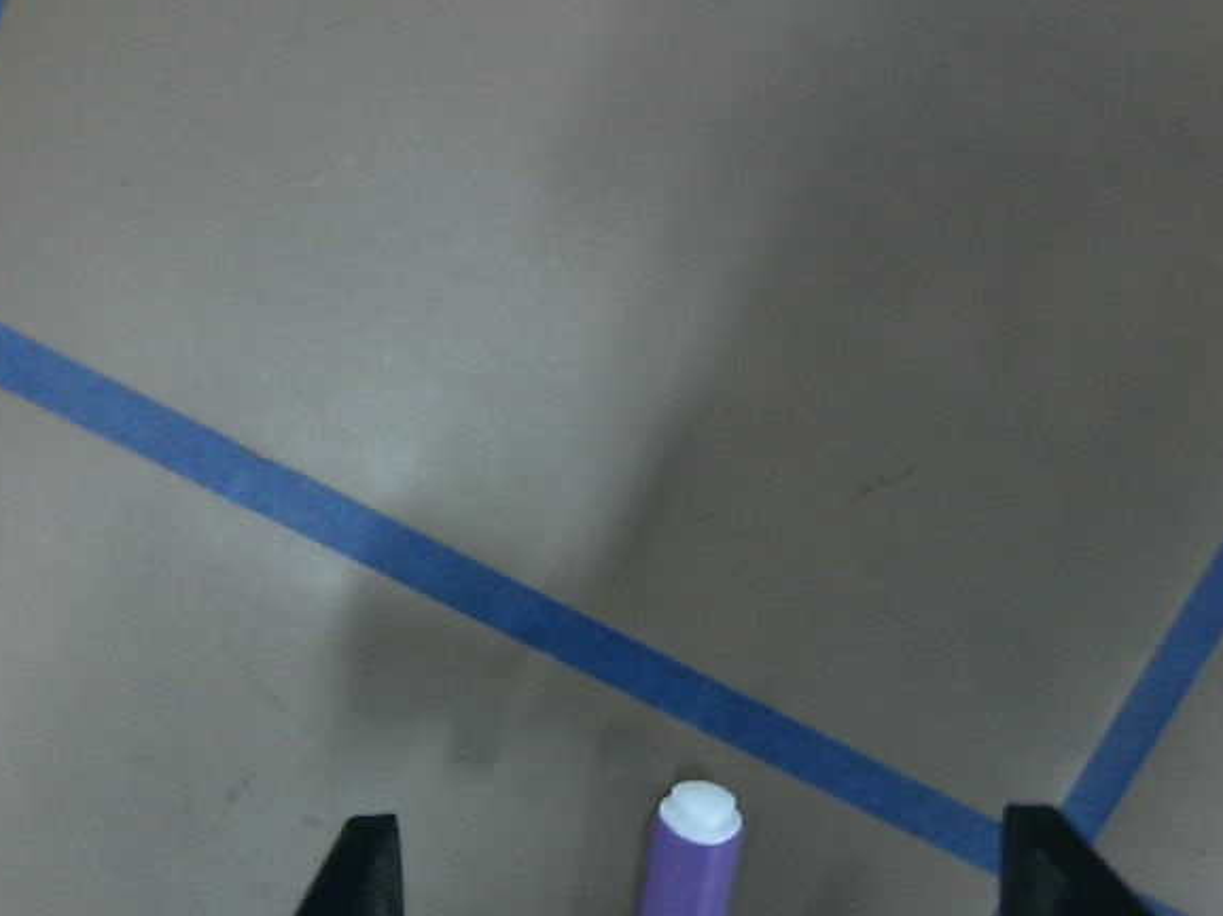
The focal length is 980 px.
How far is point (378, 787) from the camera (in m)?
0.18
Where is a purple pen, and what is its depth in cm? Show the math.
Location: (700, 830)
Opposite edges: (647, 878), (730, 894)
Size in pixels = √((730 − 647)² + (894 − 878)²) = 85 px
Real size ≈ 1.5 cm
Distance = focal length × real size / size in pixels = 980 × 1.5 / 85 = 17.3 cm
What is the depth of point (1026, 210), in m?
0.17
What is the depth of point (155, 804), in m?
0.18
